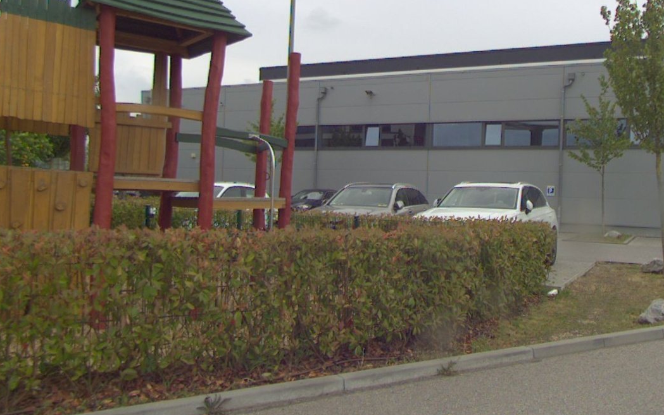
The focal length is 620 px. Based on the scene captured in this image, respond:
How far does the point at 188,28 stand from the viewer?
8.17m

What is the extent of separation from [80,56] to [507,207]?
7312 millimetres

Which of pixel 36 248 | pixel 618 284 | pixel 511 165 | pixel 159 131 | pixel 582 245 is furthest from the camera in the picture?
pixel 511 165

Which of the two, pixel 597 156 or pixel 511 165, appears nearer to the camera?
pixel 597 156

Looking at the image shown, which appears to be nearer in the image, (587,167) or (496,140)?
(587,167)

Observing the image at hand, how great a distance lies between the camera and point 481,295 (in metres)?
6.55

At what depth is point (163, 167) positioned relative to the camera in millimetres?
8584

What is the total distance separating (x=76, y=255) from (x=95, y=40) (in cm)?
353

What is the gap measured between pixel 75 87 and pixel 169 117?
1949 mm

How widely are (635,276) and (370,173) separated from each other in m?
20.0

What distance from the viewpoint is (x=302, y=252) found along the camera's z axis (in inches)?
187

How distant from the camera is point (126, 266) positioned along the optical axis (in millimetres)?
4172

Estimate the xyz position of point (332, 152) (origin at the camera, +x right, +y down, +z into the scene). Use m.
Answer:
(0.04, -2.67, 31.11)

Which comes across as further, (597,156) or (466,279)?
(597,156)

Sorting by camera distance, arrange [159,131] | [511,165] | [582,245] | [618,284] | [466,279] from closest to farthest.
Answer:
1. [466,279]
2. [159,131]
3. [618,284]
4. [582,245]
5. [511,165]

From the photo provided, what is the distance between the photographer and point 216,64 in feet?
24.8

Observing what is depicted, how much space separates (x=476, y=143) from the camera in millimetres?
27432

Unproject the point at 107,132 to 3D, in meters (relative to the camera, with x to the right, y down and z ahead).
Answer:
(-2.41, -0.78, 6.86)

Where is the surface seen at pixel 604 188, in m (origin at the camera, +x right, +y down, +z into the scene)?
(11.15, -0.74, 24.79)

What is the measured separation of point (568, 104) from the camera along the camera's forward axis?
2547 cm

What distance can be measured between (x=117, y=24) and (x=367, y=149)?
73.2 ft

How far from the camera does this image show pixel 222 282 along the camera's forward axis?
4.68 metres

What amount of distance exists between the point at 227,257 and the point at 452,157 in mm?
24288
